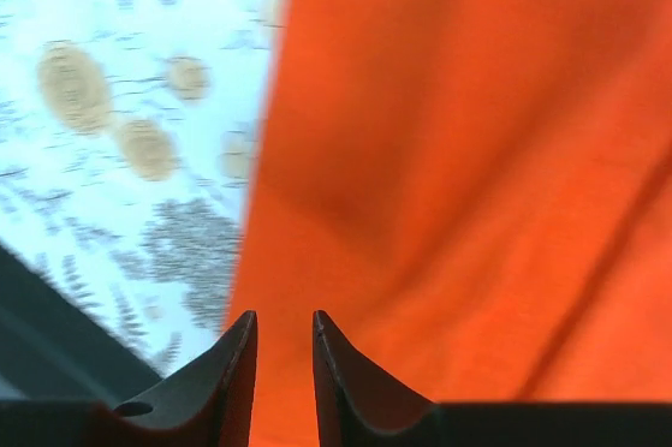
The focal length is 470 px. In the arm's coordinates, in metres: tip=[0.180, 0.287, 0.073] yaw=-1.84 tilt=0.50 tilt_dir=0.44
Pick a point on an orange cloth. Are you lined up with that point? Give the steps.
Orange cloth: at (462, 195)
Spot straight below the gripper: (332, 241)
Offset right in the image ≈ 0.048 m
Offset up in the image ≈ 0.027 m
Image right, in the arm's axes = (cos(yaw), sin(yaw)) = (cos(-1.84), sin(-1.84)) = (-0.266, -0.964)
Image up, in the arm's axes = (-sin(yaw), cos(yaw)) = (0.964, -0.266)
Move = offset right × image right + offset up × image up = 0.048 × (-0.266, -0.964) + 0.027 × (0.964, -0.266) = (0.013, -0.053) m
New position = tip + move = (0.180, 0.287) + (0.013, -0.053) = (0.193, 0.234) m
Length of the move = √(0.013² + (-0.053)²) = 0.055 m
Lined up (within 0.02 m)? 0.055 ≥ 0.02, so no
